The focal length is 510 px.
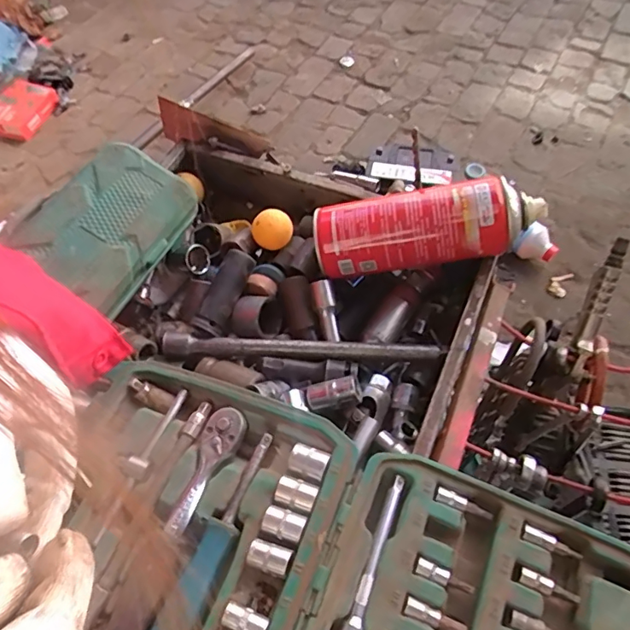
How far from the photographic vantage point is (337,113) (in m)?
1.714

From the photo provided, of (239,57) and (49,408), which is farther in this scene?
(239,57)

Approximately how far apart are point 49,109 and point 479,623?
6.412 feet

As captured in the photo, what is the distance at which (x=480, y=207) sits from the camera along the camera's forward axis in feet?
1.306

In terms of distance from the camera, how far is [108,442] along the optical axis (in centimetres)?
35.0

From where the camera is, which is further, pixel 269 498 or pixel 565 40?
pixel 565 40

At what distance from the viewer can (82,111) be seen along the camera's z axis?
1.741 metres

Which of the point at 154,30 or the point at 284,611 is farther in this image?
the point at 154,30

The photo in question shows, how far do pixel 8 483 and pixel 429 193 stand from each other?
350 mm

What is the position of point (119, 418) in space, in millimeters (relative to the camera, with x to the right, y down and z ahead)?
(-138, 73, 362)

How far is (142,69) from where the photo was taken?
1.815 m

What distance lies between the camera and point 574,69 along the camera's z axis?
2019 millimetres

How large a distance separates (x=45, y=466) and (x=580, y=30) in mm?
2684

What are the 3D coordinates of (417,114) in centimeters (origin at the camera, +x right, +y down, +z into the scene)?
(34.3, -66.7, 170.1)

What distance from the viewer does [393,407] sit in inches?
16.58

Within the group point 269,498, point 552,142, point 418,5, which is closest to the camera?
point 269,498

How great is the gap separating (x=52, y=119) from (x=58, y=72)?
244 millimetres

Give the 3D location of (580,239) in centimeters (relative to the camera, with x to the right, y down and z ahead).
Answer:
(73.1, -20.8, 140.9)

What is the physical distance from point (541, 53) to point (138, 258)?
83.53 inches

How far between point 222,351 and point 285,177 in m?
0.192

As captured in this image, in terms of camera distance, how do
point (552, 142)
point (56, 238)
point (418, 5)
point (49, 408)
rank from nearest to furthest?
1. point (49, 408)
2. point (56, 238)
3. point (552, 142)
4. point (418, 5)

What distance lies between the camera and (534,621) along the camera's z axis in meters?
0.289

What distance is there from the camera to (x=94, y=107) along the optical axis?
174.7 cm
